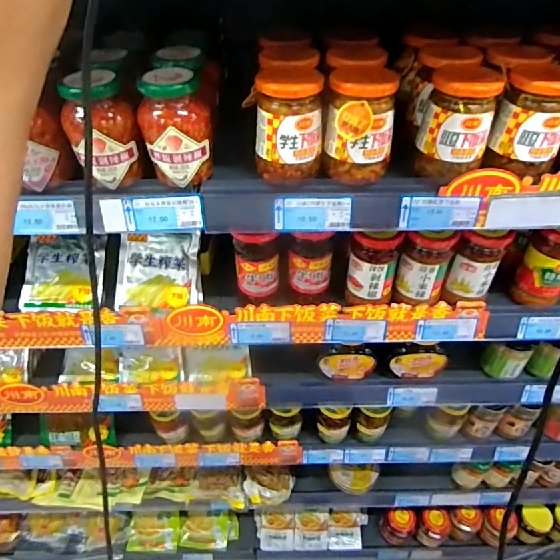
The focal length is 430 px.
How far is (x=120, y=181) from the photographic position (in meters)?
0.452

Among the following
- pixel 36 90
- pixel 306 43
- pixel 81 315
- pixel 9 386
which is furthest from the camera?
pixel 9 386

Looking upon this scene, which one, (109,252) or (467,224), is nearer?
(467,224)

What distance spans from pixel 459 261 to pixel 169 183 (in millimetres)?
372

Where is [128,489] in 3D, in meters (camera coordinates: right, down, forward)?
(-0.351, 0.483, 1.000)

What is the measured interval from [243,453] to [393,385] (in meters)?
0.340

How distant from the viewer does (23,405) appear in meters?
0.722

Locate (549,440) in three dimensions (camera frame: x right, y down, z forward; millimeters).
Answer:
(539, 320, 863)

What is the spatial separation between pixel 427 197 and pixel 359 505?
103.7 cm

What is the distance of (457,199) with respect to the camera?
45.9 cm

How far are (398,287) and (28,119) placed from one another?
1.585 feet

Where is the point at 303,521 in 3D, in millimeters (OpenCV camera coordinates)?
(63, 664, 1190)

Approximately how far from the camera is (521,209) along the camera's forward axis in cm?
45.0

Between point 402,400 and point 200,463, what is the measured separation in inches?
17.37

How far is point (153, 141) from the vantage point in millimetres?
424

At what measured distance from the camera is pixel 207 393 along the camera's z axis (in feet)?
2.361

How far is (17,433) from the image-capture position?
0.863 metres

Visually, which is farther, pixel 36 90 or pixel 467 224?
pixel 467 224

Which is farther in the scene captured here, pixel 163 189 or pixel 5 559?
pixel 5 559

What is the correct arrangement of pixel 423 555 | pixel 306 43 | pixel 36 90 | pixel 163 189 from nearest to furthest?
pixel 36 90 → pixel 163 189 → pixel 306 43 → pixel 423 555

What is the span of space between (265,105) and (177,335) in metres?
0.333

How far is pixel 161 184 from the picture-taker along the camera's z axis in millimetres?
464

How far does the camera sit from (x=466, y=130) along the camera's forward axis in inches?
16.27
